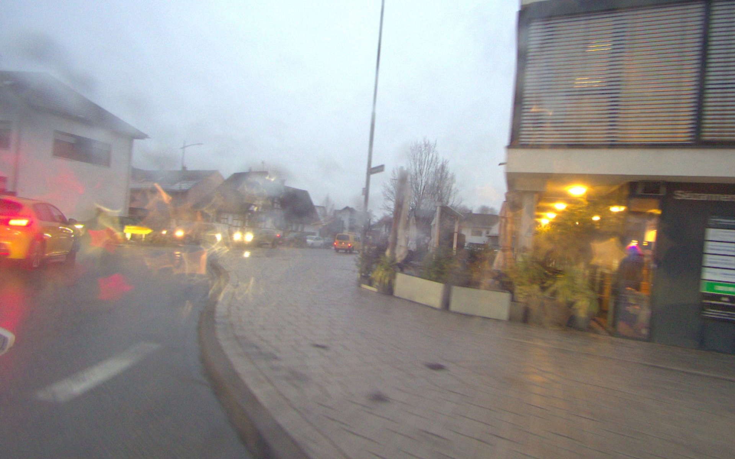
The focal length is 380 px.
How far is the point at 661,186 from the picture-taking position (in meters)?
6.98

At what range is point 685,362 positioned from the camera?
5.98 metres

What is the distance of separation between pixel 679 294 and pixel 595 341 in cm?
180

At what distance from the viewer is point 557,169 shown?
280 inches

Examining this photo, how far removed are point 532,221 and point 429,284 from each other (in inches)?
99.7

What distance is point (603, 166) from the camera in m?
6.82

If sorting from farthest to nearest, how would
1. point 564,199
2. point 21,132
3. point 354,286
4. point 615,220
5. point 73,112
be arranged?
point 73,112 > point 21,132 > point 564,199 > point 354,286 > point 615,220

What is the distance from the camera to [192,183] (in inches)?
2106

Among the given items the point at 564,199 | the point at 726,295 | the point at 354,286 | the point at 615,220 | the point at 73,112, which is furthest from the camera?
the point at 73,112

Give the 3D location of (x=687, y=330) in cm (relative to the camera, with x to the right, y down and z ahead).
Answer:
(577, 158, 685)

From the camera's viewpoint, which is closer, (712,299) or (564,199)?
(712,299)

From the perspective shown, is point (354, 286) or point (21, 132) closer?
point (354, 286)

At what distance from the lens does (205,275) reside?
9.79 meters

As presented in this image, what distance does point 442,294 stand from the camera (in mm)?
8147

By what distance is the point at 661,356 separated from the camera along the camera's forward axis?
19.9 feet

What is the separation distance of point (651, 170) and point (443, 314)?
4.43 meters

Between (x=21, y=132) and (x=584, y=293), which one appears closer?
(x=584, y=293)

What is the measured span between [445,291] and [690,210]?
4.66m

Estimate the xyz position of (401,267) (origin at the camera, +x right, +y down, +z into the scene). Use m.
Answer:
(0.86, 0.72, 9.99)

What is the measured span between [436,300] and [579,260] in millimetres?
3250

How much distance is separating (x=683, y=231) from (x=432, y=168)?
818 inches

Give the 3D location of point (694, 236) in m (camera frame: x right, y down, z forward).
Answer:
(5.90, -0.05, 6.84)

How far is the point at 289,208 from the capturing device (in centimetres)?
6011
